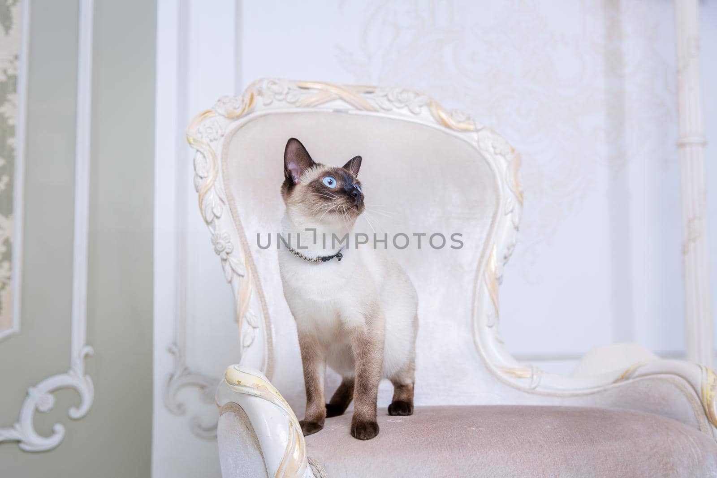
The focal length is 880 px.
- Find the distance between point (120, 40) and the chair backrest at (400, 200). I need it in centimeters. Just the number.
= 67.3
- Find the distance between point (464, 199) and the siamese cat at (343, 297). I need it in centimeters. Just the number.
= 35.8
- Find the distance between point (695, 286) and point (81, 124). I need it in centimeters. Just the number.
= 123.1
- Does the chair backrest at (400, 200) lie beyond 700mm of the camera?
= Yes.
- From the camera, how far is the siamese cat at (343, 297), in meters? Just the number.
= 1.120
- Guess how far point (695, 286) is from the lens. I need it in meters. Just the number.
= 1.774
